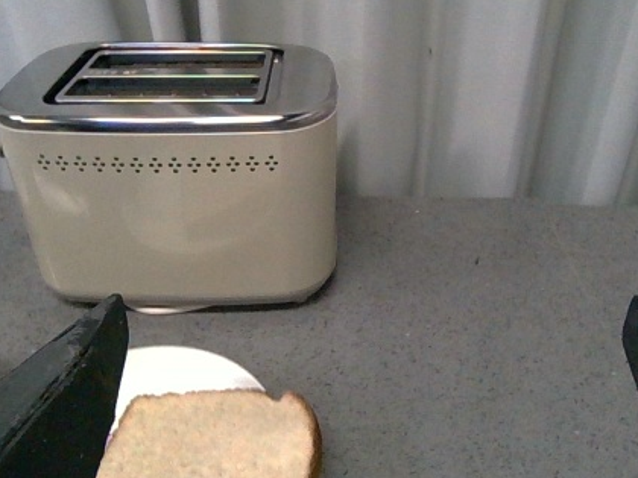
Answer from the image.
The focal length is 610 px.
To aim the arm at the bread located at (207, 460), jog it 2.8 inches left and 10.1 inches down.
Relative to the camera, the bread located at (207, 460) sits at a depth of 14.1 inches.
